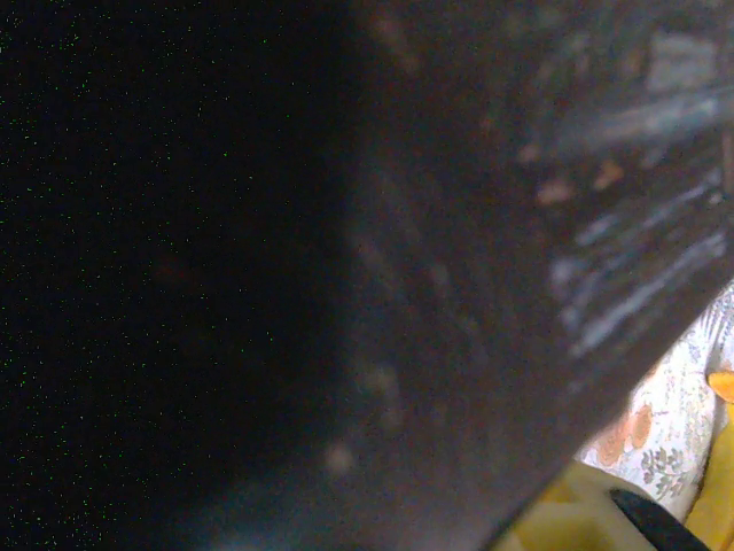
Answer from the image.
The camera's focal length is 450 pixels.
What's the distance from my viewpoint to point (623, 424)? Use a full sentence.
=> The image puts point (623, 424) at a depth of 9.8 in.
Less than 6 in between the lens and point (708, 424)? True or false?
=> False.
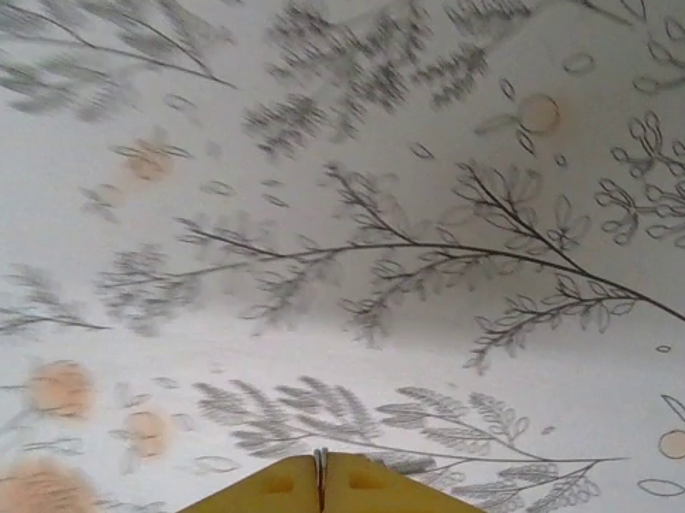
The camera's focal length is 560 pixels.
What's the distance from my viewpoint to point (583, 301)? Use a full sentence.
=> The image puts point (583, 301) at a depth of 5.4 in.
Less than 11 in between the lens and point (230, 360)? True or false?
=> True.
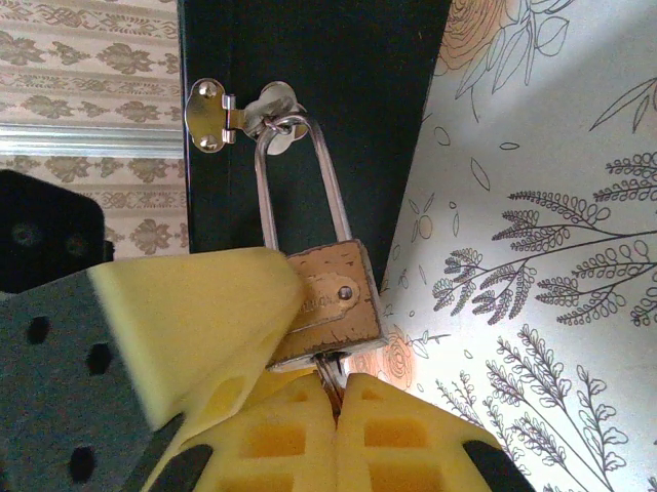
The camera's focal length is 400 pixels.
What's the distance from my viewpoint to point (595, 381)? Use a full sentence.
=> The image puts point (595, 381) at a depth of 3.6 in.
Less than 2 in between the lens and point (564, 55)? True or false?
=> False.
